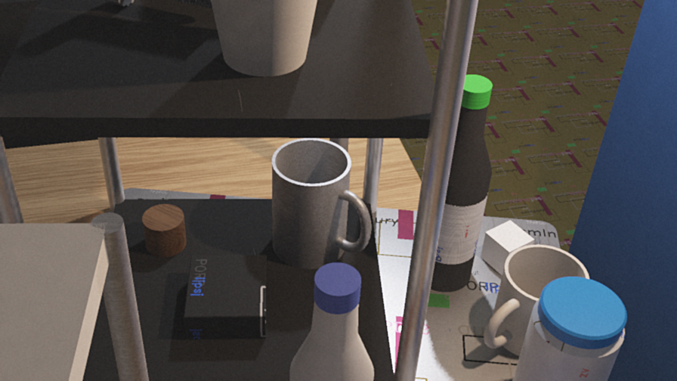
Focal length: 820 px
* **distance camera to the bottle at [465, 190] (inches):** 30
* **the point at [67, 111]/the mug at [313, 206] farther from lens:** mug at [313, 206]
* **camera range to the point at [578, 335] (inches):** 25
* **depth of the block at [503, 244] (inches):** 33
